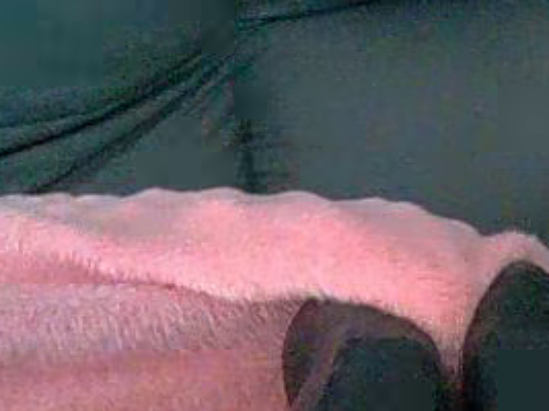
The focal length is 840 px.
viewer distance to the surface at (97, 387):
10.4 centimetres
measured depth of the surface at (301, 259):
9.7 centimetres
the surface at (401, 370) depth from viewpoint:
7.2 centimetres
the surface at (126, 114) camera range:
65.7 centimetres
the surface at (457, 268) depth estimate:
9.0 centimetres
camera range to the surface at (393, 52):
68.6 centimetres
sensor-to-surface at (171, 327) distance:
10.6 centimetres
